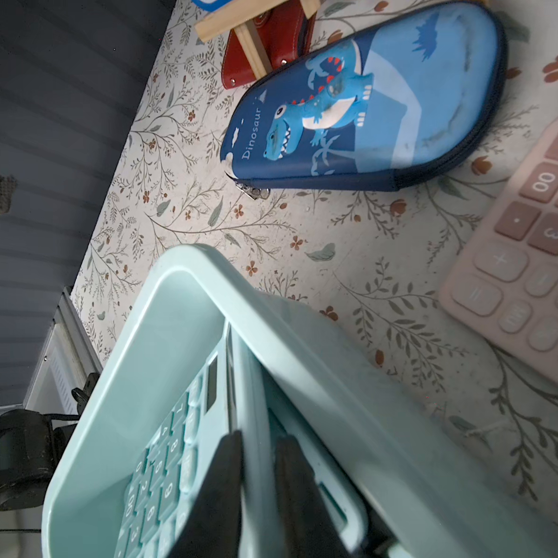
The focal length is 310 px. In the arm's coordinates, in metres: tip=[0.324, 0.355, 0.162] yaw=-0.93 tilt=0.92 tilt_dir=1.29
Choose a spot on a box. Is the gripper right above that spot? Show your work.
Box: pixel (167, 289)
Spot straight below the gripper: (404, 396)
Offset right in the image ≈ -0.067 m
Offset up in the image ≈ 0.055 m
Image right, in the arm's axes = (cos(yaw), sin(yaw)) = (cos(-0.93), sin(-0.93)) = (0.598, -0.802)
Image up, in the arm's axes = (-sin(yaw), cos(yaw)) = (0.802, 0.598)
Move = offset right * image right + offset up * image up = -0.067 * (0.598, -0.802) + 0.055 * (0.802, 0.598) = (0.004, 0.087) m
Goal = tip + move = (0.324, 0.355) + (0.004, 0.087) = (0.328, 0.442) m
Distance to move = sqrt(0.004^2 + 0.087^2) = 0.087 m
Lined up (within 0.02 m)? 0.087 >= 0.02, so no
